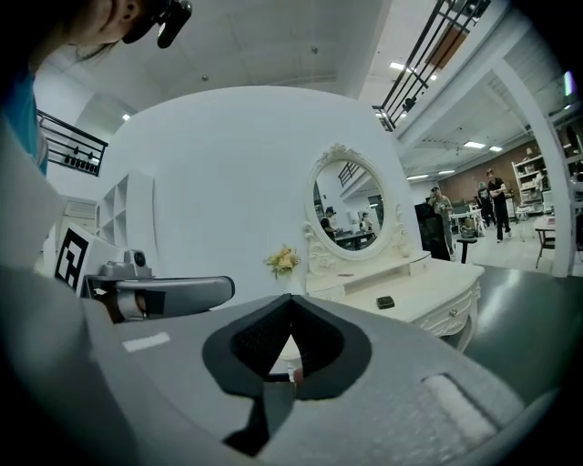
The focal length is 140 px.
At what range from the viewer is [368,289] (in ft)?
2.057

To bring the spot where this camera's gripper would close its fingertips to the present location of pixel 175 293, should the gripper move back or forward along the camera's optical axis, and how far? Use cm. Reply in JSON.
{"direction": "back", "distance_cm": 2.5}

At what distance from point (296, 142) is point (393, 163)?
0.669m

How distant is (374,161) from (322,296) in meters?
0.865

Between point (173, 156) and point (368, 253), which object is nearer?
point (368, 253)

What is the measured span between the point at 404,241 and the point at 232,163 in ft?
3.939

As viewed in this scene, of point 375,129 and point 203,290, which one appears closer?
point 203,290

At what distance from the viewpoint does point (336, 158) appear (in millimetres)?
764

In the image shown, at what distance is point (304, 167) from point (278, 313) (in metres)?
0.836

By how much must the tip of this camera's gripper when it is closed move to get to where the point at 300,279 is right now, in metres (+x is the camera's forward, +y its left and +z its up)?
(0.638, -0.054, -0.230)

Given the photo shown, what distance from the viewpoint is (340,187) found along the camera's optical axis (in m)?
0.799

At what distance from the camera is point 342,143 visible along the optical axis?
2.524 ft

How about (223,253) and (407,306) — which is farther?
(223,253)

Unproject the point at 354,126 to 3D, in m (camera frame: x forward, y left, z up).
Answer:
(0.784, -0.440, 0.717)

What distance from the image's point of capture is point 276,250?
2.565ft

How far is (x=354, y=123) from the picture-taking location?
0.786 metres

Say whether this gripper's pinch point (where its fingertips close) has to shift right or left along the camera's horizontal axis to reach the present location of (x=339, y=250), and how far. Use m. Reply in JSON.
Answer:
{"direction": "right", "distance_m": 0.270}

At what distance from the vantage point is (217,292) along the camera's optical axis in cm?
10.8

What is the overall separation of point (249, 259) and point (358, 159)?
2.954 feet

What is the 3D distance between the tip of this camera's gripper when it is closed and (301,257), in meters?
0.678

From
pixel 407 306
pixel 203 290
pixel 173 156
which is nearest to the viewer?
pixel 203 290

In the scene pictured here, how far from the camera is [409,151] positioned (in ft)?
7.602

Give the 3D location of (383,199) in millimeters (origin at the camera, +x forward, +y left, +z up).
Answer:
(761, -577, 186)

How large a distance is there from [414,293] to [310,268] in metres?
0.523

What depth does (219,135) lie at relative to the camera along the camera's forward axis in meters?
0.846

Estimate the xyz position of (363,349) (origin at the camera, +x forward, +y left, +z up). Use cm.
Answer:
(4.0, -2.8, -4.7)

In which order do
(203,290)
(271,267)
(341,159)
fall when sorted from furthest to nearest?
(341,159) > (271,267) > (203,290)
